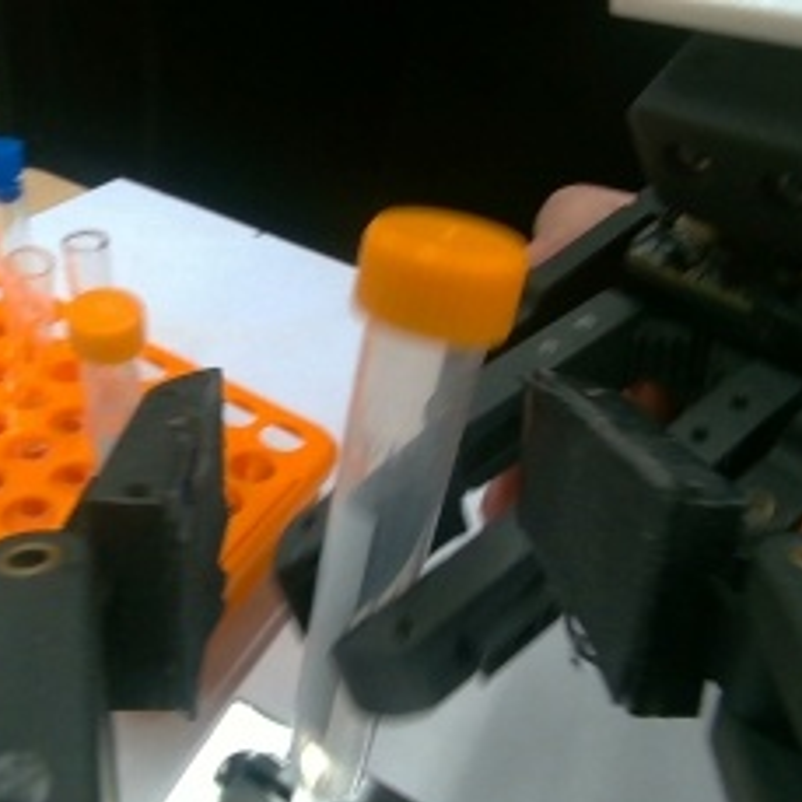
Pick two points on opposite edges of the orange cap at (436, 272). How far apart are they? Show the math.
Real span ≈ 2.0 cm
Edge pixels: (363, 253), (519, 294)
Span in the image = √((519 - 363)² + (294 - 253)²) = 161 px
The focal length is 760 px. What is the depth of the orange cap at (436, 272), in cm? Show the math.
Depth = focal length × real span / span in the image = 760 × 2.0 / 161 = 9.4 cm
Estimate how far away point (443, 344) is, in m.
0.095
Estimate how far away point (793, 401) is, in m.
0.124
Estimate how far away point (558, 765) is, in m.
0.258
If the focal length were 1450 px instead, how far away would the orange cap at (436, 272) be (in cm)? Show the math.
Depth = focal length × real span / span in the image = 1450 × 2.0 / 161 = 18.0 cm
